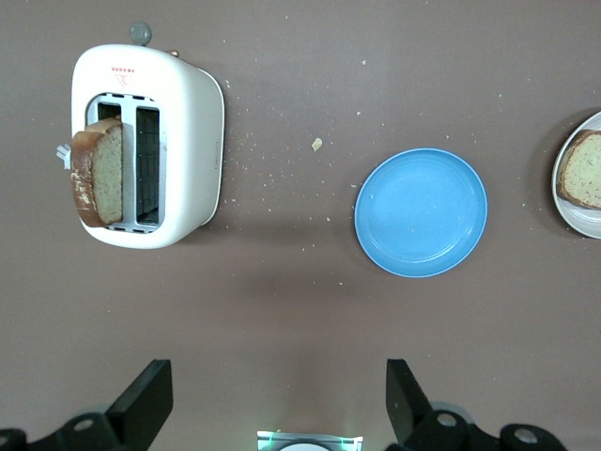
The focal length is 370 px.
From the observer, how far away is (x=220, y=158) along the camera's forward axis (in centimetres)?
52.9

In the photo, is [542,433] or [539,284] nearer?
[542,433]

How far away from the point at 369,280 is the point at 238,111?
0.33m

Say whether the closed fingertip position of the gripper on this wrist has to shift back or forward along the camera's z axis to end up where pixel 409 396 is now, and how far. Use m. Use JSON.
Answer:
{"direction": "back", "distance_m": 0.045}

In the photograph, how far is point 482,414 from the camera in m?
0.66

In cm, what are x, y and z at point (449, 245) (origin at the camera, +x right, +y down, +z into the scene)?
(23.0, 2.5, 57.2)

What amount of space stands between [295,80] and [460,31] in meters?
0.24

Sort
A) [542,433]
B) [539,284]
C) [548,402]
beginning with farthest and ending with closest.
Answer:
[548,402]
[539,284]
[542,433]

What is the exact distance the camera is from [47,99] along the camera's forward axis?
53.6 centimetres

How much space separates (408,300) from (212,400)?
1.303ft

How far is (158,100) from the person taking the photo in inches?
15.01

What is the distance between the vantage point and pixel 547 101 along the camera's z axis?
52.3 centimetres

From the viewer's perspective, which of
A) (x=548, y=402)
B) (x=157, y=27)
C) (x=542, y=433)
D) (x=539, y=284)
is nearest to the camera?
(x=542, y=433)

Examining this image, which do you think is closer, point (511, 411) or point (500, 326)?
point (500, 326)

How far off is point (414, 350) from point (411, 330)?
0.04 meters

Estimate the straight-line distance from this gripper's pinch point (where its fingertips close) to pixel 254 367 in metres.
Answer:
0.52

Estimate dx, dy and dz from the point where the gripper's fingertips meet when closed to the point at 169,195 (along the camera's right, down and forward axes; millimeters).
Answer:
(-139, -100, 240)

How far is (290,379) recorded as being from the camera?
646 mm

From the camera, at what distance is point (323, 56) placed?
51.5 cm

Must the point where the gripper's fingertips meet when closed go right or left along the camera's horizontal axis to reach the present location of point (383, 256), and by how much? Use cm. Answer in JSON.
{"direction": "right", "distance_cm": 13.6}

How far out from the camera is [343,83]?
0.52 meters

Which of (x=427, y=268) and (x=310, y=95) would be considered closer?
(x=310, y=95)

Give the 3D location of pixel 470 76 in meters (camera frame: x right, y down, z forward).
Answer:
(0.238, -0.219, 0.517)

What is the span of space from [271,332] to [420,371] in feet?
0.89

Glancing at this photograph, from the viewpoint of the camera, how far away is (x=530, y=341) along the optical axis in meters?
0.62

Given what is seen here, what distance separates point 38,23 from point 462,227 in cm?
68.6

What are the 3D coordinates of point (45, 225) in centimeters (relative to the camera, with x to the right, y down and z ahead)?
(-41.8, -0.7, 58.4)
